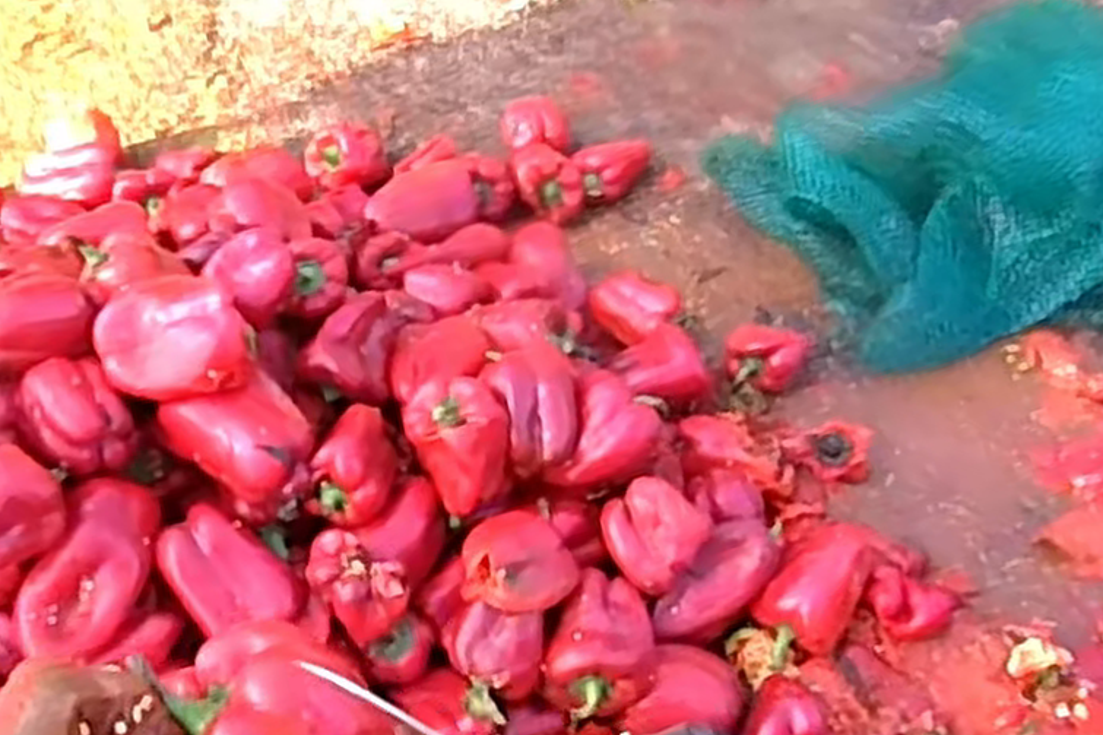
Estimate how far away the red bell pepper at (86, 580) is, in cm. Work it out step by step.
Opposite edges: (141, 485), (41, 657)
Physical size ≈ 11.8 cm
Size in pixels = √((141 - 41)² + (657 - 485)²) = 199 px
Focal length ≈ 1100 px
Distance from the camera = focal length · physical size / size in pixels = 1100 · 11.8 / 199 = 65.2 cm
